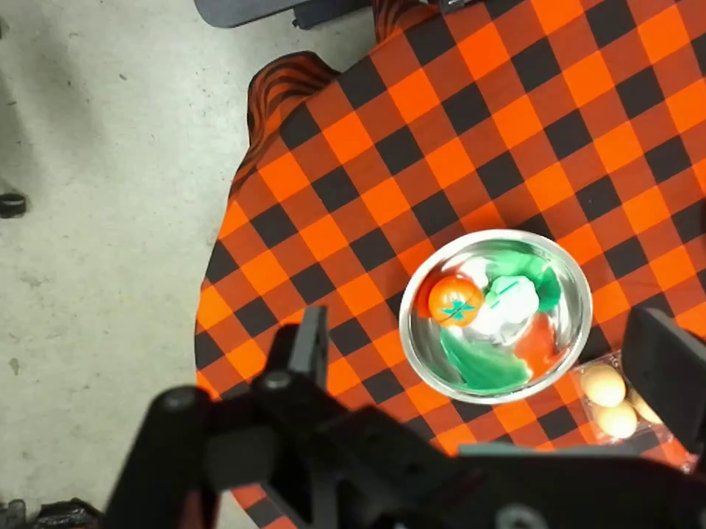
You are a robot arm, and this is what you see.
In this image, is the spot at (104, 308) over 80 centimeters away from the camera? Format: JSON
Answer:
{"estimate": true}
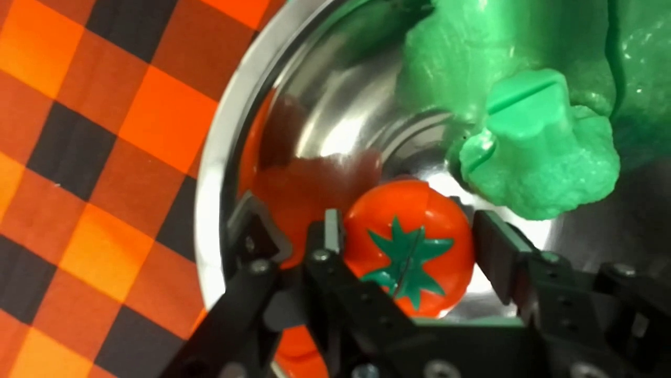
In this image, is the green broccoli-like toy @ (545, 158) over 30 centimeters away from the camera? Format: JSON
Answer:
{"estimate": false}
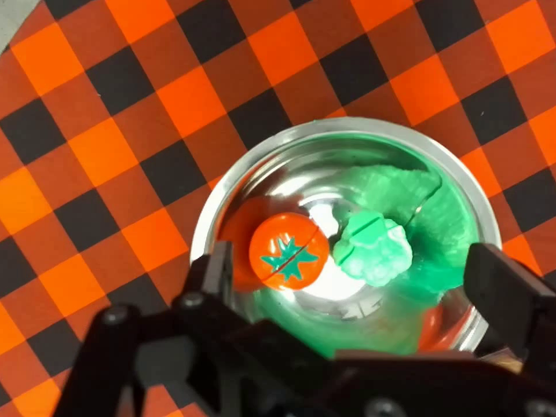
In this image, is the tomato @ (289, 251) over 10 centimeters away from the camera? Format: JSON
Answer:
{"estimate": true}
